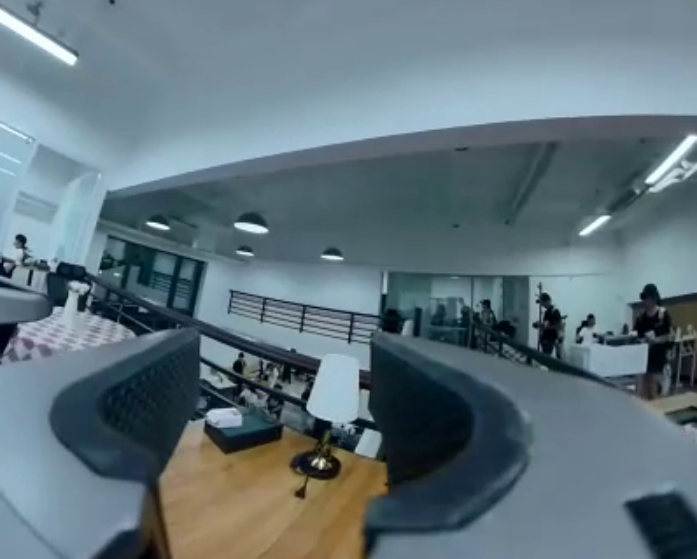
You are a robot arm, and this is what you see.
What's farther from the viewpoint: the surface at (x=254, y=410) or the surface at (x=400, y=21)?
the surface at (x=400, y=21)
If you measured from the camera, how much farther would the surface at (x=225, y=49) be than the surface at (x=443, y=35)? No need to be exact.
approx. 0.7 meters
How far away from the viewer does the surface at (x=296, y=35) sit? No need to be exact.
approx. 1.6 meters
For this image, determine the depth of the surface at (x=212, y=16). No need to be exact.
approx. 1.5 meters
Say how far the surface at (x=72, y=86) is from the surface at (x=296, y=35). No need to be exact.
approx. 3.1 meters
